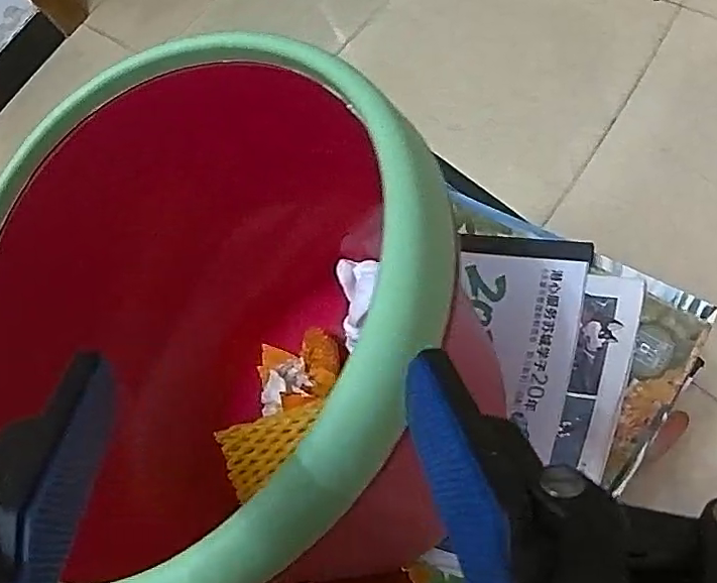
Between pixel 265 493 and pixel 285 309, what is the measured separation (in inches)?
11.73

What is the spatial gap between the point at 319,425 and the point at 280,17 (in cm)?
117.3

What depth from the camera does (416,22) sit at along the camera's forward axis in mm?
991

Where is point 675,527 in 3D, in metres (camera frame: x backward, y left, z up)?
(-0.082, -0.050, -0.037)

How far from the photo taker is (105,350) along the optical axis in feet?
1.134

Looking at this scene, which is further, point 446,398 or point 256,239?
point 256,239

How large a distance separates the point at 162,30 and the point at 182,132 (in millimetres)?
1229

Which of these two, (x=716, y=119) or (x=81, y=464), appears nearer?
(x=81, y=464)

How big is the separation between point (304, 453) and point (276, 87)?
0.166 meters

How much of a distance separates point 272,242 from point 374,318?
0.237 m

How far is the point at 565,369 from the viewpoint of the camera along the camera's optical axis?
0.382m

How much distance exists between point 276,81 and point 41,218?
0.485 feet

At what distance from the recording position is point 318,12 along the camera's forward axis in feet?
3.664

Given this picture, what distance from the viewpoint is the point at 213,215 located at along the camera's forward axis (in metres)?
0.348

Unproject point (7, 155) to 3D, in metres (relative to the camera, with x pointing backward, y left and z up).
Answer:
(-1.389, 0.903, 0.336)

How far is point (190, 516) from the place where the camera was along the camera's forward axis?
35.8cm

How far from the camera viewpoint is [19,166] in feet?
0.904

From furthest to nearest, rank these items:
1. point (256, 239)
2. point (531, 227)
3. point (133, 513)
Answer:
point (531, 227), point (256, 239), point (133, 513)

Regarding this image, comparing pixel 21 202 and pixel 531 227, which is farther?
pixel 531 227

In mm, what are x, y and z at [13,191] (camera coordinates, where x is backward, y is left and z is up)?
(-278, 175, 48)

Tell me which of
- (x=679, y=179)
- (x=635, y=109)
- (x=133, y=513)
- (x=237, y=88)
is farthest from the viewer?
(x=635, y=109)

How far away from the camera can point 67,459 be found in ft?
0.294

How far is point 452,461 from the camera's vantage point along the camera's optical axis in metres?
0.101
